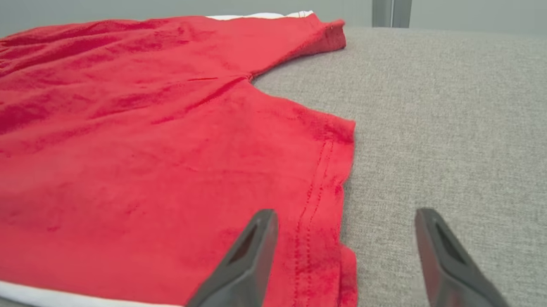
the camera and point x=539, y=166 more than 3 in apart?
=> yes
Depth check: which is nearer the camera, point x=502, y=80 or point x=246, y=56?
=> point x=502, y=80
From where this photo was taken, how far away is point x=47, y=90 (inches)?
=> approx. 11.3 in
Next, the distance between point x=539, y=166 and point x=508, y=174. (Unit: inches)
=> approx. 0.8 in
